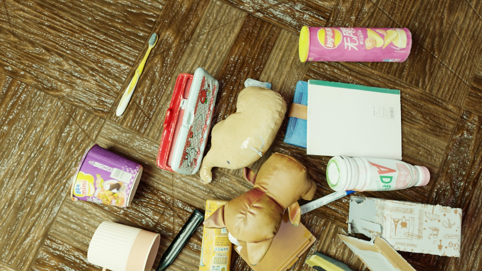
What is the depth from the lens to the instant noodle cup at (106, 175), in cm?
64.7
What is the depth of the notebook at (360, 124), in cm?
69.5
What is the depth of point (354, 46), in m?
0.669
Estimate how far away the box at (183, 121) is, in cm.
66.3
